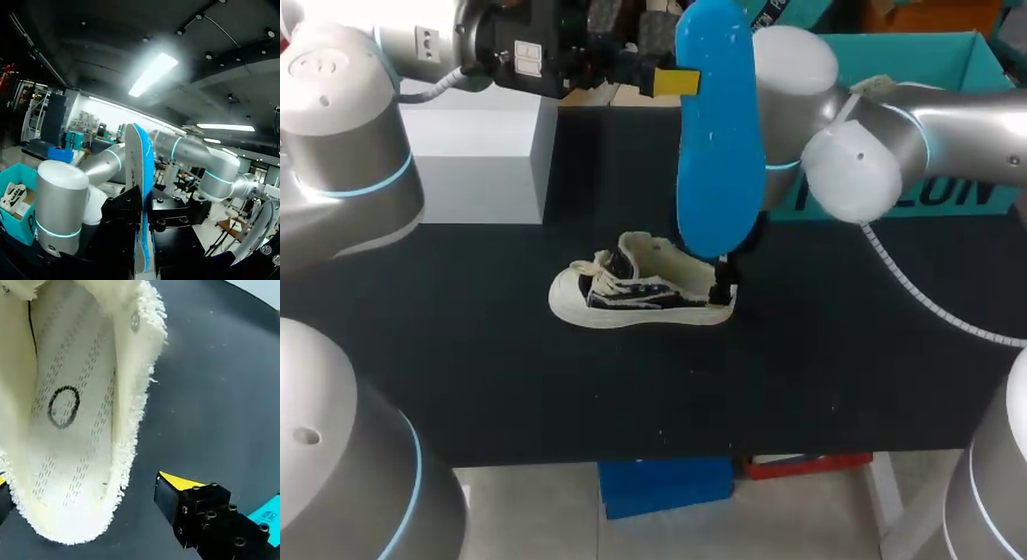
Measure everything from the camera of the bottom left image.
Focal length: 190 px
The spot at column 8, row 455 has a depth from the camera of 8 centimeters.
The spot at column 247, row 427 has a depth from the camera of 21 centimeters.
The shoe seen at column 68, row 367 has a depth from the camera of 14 centimeters.
The spot at column 86, row 490 has a depth from the camera of 13 centimeters.
The spot at column 169, row 444 has a depth from the camera of 17 centimeters.
The spot at column 85, row 311 has a depth from the camera of 15 centimeters.
From the look of it, the spot at column 62, row 456 is 13 centimeters from the camera.
The estimated distance from the spot at column 62, row 456 to the spot at column 8, row 455 is 5 centimeters.
